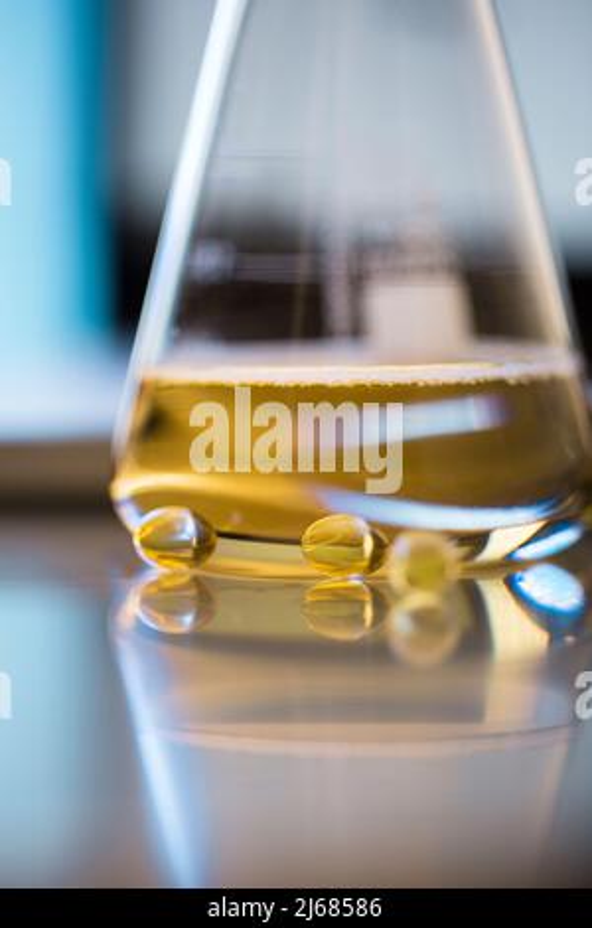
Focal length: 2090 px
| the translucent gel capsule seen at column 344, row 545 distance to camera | 14 inches |
